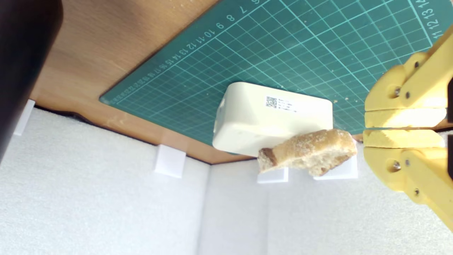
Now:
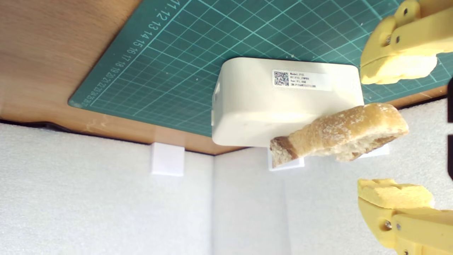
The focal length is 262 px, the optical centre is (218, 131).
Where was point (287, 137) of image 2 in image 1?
[271, 149]
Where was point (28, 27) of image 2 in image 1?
[90, 38]
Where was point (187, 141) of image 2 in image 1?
[189, 147]
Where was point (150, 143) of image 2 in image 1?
[157, 145]
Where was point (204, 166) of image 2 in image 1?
[201, 172]
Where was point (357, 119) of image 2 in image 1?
[320, 138]
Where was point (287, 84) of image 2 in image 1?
[275, 107]
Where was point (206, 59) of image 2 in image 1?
[216, 80]
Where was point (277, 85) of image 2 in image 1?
[267, 107]
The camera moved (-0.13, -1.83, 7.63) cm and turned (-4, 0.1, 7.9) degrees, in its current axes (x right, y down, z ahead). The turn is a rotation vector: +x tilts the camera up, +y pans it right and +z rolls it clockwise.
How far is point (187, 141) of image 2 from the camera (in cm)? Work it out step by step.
Same point in image 1: (189, 147)
Lens distortion: small
Without the rotation = (189, 147) rotated by (4, -0.1, -7.9) degrees = (190, 133)
Disparity in y = 133 - 141 = -8 px, too small to triangulate
Estimated depth ≈ 57.2 cm
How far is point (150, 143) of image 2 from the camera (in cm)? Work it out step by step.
Same point in image 1: (157, 145)
Lens distortion: small
Without the rotation = (157, 145) rotated by (4, -0.1, -7.9) degrees = (158, 135)
Disparity in x = 158 - 150 = 8 px, too small to triangulate
Estimated depth ≈ 59.0 cm
